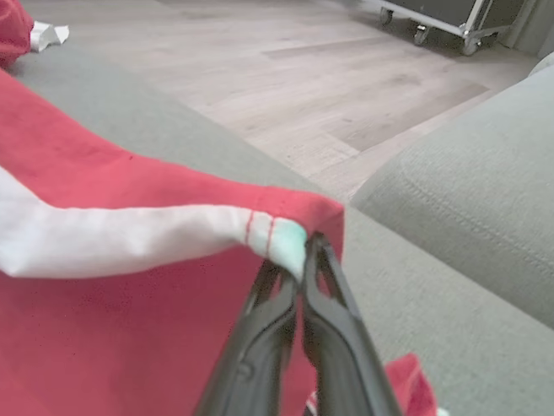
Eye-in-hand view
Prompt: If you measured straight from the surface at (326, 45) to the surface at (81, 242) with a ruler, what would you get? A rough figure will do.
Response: 207 cm

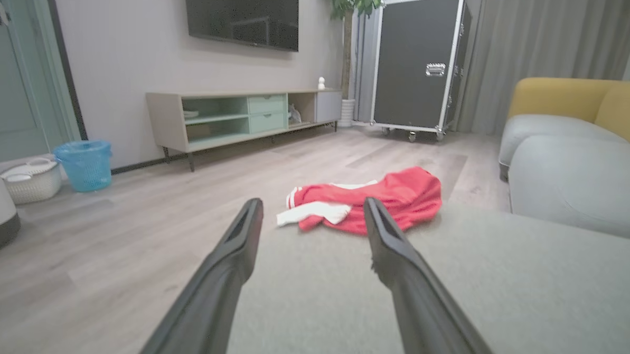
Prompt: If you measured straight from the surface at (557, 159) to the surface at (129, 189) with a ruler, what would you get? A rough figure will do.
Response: 198 cm

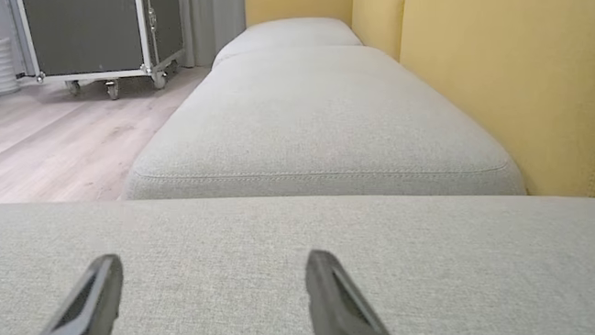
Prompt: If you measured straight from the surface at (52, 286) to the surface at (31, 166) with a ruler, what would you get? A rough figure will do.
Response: 159 cm

